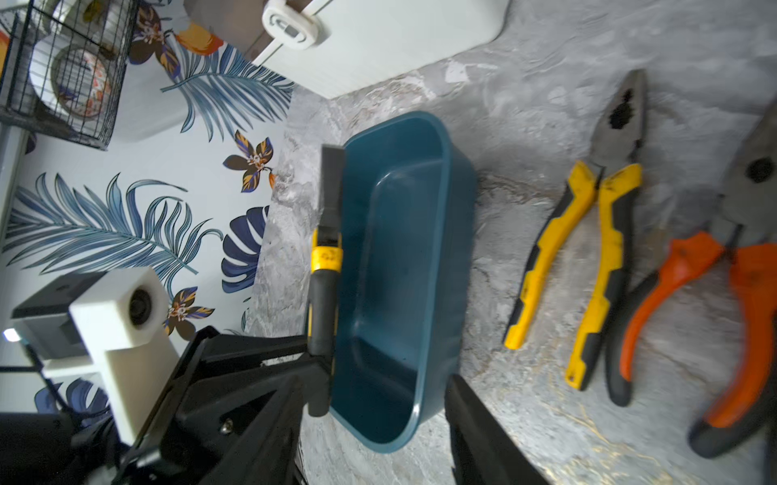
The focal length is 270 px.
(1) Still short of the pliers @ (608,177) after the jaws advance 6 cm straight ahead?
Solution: Yes.
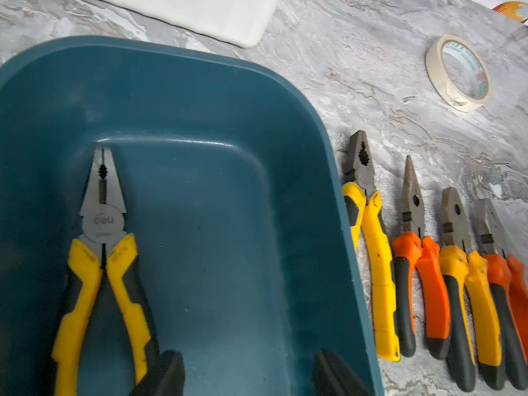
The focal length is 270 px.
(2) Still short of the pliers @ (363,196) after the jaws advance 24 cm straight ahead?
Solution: No.
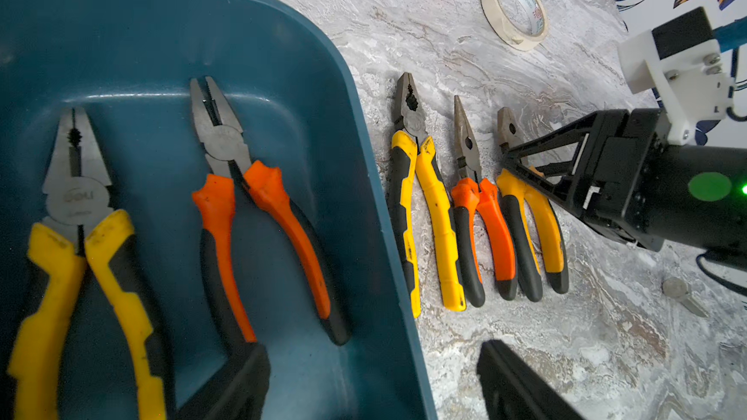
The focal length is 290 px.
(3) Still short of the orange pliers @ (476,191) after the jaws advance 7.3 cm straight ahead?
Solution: Yes.
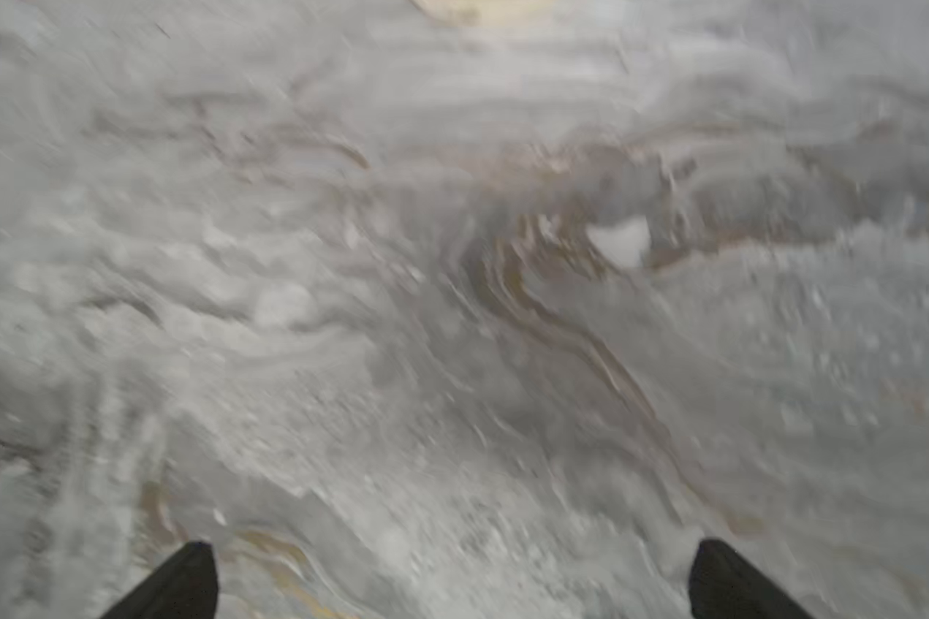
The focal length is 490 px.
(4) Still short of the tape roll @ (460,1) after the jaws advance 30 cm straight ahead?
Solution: No.
